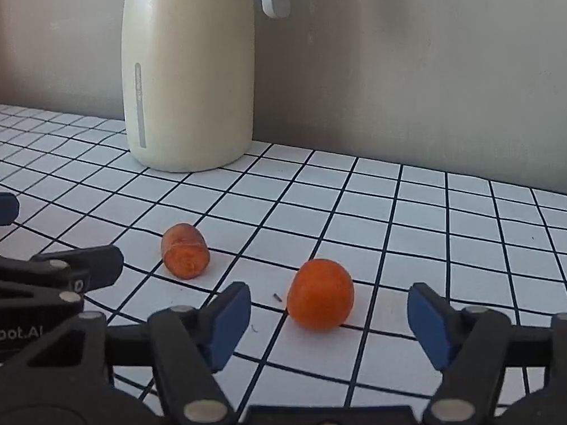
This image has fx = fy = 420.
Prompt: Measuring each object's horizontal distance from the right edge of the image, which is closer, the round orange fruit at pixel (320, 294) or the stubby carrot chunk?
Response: the round orange fruit

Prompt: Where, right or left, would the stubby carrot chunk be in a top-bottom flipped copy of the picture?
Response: left

